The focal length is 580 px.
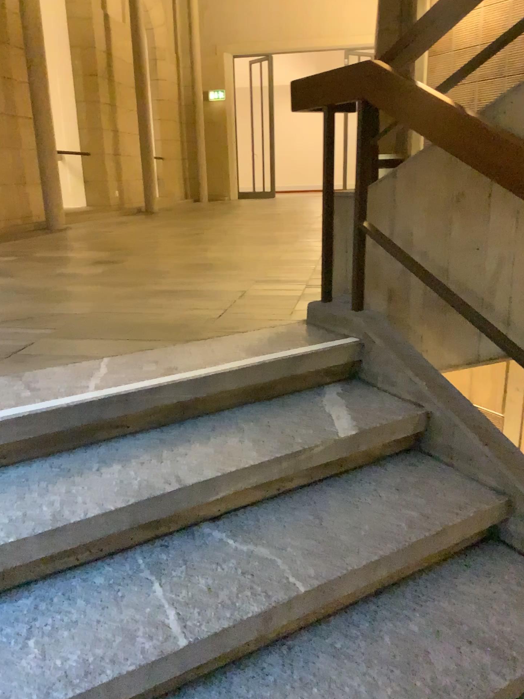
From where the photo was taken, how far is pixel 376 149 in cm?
204

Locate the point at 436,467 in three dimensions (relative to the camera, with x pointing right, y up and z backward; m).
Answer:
(0.55, -0.37, -1.84)

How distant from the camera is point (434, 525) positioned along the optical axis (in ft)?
5.09

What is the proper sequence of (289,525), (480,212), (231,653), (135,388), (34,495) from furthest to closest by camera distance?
(480,212) → (135,388) → (289,525) → (34,495) → (231,653)

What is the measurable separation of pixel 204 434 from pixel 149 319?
873 mm

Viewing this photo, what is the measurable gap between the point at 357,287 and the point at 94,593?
4.64 feet

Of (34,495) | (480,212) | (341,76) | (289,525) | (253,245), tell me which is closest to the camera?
(34,495)

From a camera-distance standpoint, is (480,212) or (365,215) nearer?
(480,212)

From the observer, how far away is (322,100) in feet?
6.86

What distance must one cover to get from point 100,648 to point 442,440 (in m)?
1.17

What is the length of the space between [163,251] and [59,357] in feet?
8.24

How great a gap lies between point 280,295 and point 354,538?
60.8 inches

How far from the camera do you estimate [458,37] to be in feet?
14.5

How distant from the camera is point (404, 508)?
1615 mm

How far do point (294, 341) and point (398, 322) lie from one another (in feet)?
1.45

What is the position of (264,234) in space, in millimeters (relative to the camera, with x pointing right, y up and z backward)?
(22, 972, -4937)

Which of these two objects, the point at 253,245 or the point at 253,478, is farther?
the point at 253,245

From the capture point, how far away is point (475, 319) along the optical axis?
6.24 ft

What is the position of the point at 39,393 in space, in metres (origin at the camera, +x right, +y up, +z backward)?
(-0.63, -0.13, -1.65)

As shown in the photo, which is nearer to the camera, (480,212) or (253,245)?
(480,212)

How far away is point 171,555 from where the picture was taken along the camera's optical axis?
1.44 m

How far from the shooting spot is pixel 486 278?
1887mm

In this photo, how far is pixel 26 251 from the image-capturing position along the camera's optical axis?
4.65m
